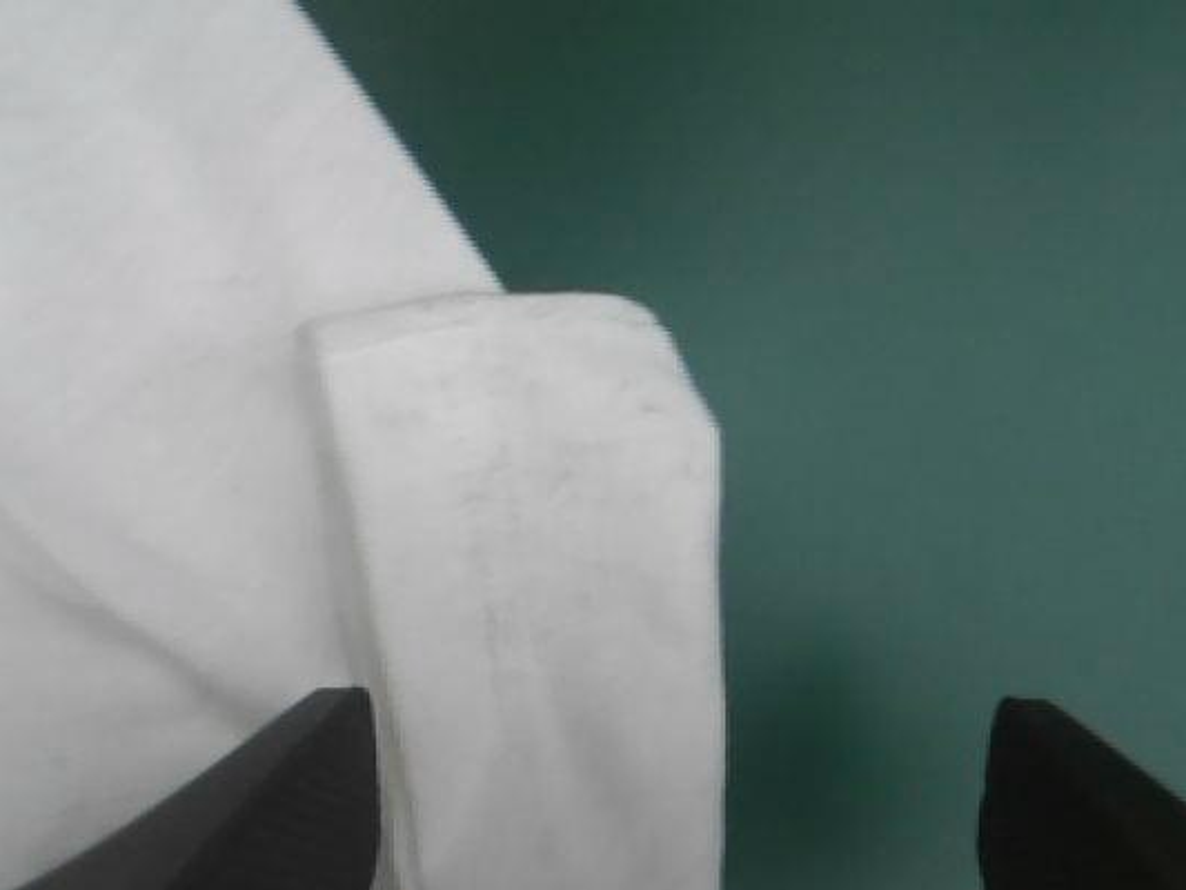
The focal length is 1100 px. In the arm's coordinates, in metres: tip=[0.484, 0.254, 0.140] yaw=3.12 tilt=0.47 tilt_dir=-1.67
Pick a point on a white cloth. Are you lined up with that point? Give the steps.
White cloth: pixel (185, 190)
Where the gripper would land: (666, 730)
Offset right in the picture ~ -0.073 m
Offset up in the picture ~ 0.077 m
Picture right, in the arm's axes = (cos(yaw), sin(yaw)) = (cos(3.12), sin(3.12)) = (-1.000, 0.022)
Picture up, in the arm's axes = (-sin(yaw), cos(yaw)) = (-0.022, -1.000)
Move = offset right * picture right + offset up * picture up = -0.073 * (-1.000, 0.022) + 0.077 * (-0.022, -1.000) = (0.071, -0.079) m
Target = tip + move = (0.484, 0.254) + (0.071, -0.079) = (0.555, 0.175) m
Distance to move = sqrt(0.071**2 + (-0.079)**2) = 0.106 m
Lined up (within 0.02 m)? 0.106 >= 0.02, so no
